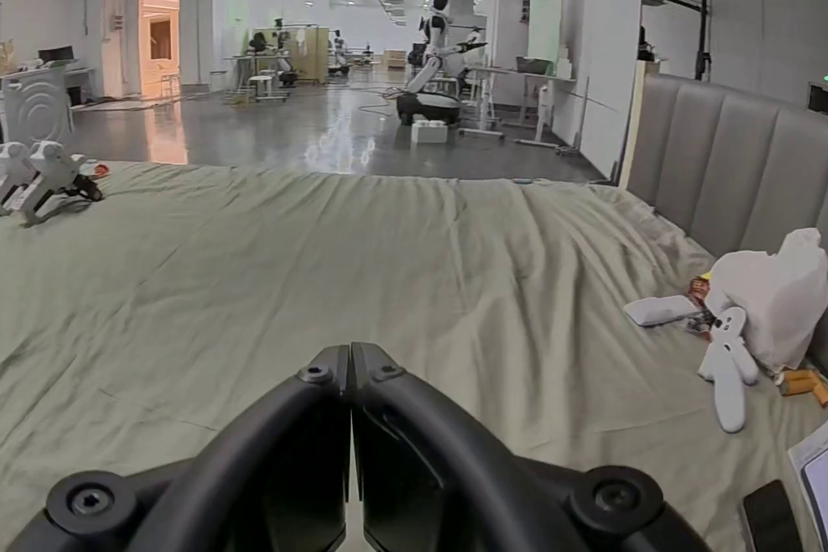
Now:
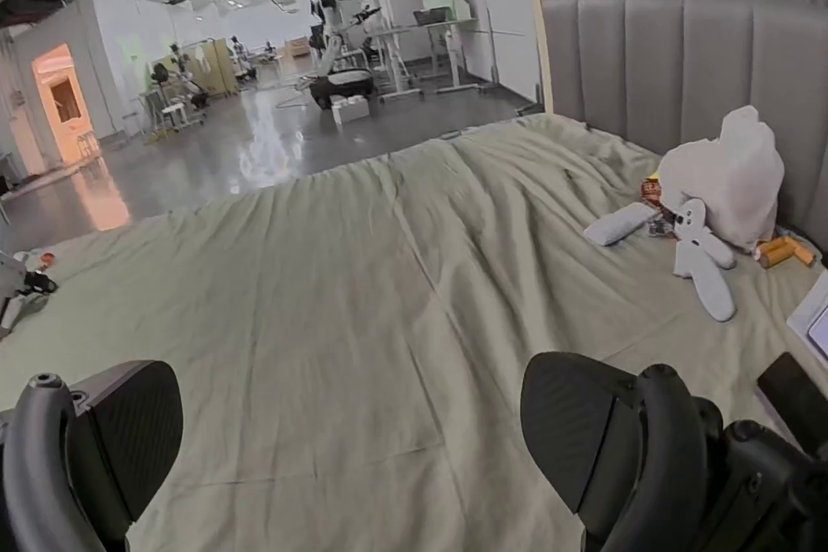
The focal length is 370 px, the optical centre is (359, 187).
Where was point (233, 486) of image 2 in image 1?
[206, 431]
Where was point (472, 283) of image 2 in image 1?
[505, 320]
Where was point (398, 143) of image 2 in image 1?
[468, 175]
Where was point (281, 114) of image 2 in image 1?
[360, 117]
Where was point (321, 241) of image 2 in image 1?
[371, 237]
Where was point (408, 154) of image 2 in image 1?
[476, 186]
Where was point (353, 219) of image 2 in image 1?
[408, 227]
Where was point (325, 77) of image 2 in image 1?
[413, 94]
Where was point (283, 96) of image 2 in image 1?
[368, 100]
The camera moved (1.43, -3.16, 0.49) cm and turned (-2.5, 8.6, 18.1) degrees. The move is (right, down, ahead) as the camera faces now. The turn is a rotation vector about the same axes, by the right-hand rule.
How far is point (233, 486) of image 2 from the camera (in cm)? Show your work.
Same point in image 1: (206, 431)
Lens distortion: too large to triangulate
Depth ≈ 27.3 cm
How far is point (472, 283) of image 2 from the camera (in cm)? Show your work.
Same point in image 1: (505, 320)
Lens distortion: too large to triangulate
Depth ≈ 47.7 cm
